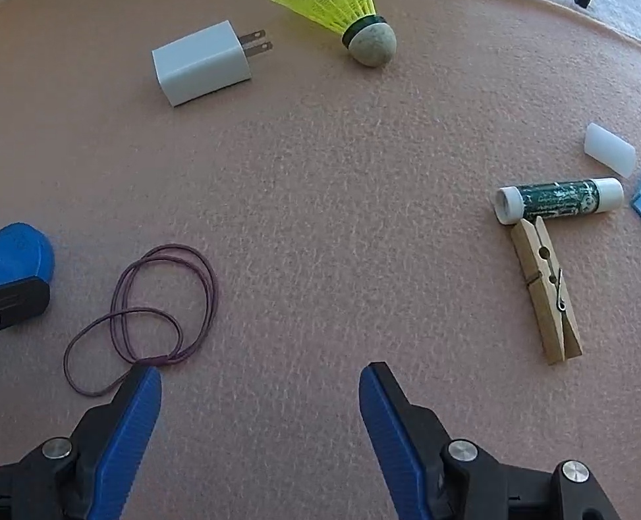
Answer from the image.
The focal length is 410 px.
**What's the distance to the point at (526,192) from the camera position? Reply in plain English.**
Roughly 154 millimetres from the viewpoint.

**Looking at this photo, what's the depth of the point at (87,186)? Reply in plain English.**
The depth is 186 millimetres.

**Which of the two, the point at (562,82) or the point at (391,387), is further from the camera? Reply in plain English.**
The point at (562,82) is more distant.

